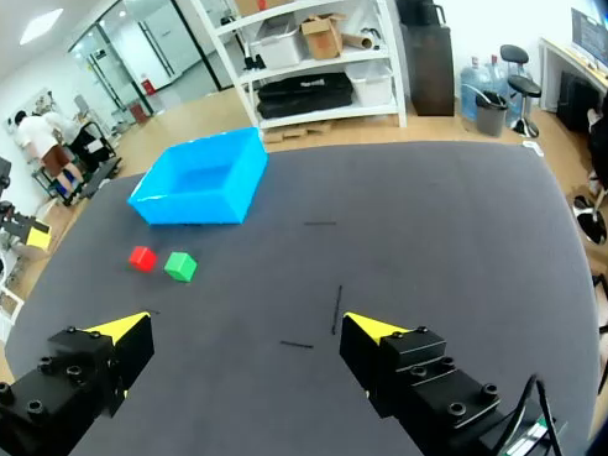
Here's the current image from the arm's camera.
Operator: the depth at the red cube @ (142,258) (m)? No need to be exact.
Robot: 0.4 meters
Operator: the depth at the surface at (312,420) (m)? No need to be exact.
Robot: 0.2 meters
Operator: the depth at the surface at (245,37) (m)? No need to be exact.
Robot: 1.7 meters
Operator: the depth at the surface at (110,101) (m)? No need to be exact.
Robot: 3.3 meters
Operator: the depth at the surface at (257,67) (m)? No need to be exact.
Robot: 1.6 meters
